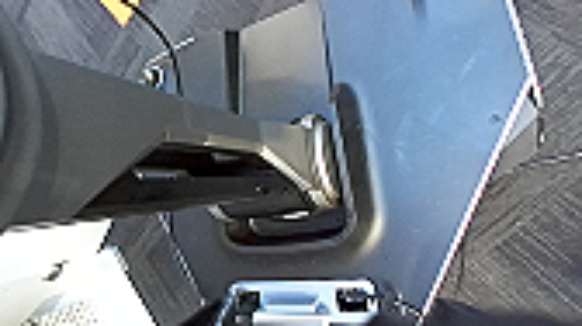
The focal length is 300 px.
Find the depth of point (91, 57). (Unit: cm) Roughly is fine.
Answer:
Looks like 114 centimeters.
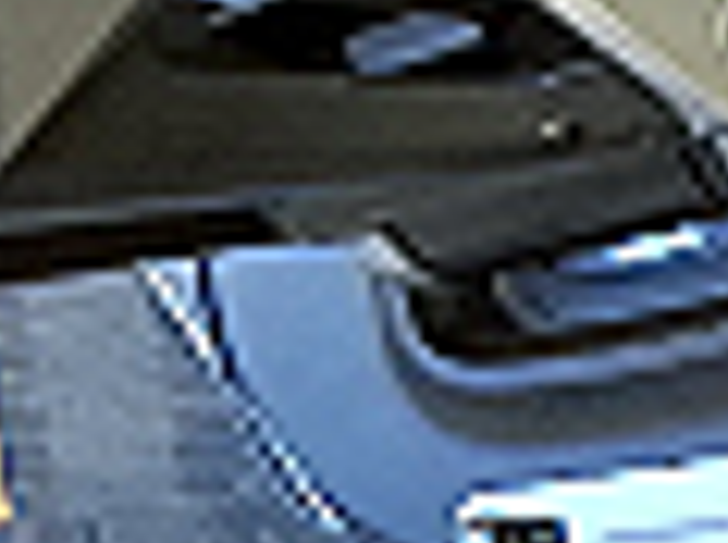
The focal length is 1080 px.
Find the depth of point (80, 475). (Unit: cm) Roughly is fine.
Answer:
Looks like 109 centimeters.
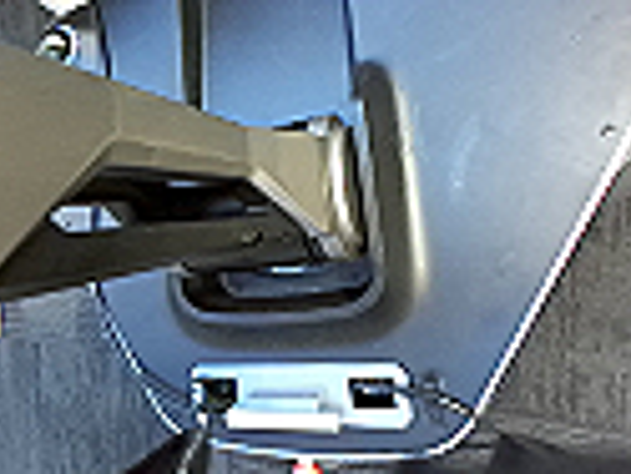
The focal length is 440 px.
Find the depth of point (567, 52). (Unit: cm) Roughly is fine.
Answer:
Looks like 37 centimeters.
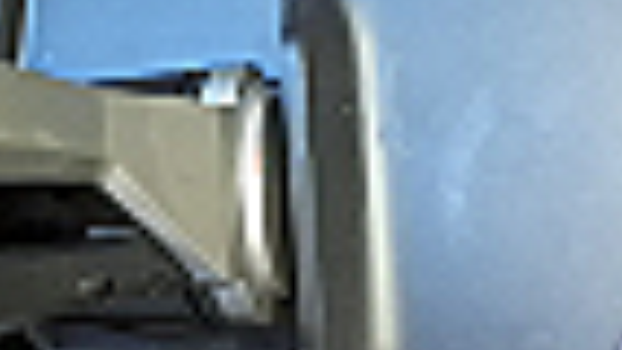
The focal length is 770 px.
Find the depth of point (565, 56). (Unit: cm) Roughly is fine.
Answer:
Looks like 40 centimeters.
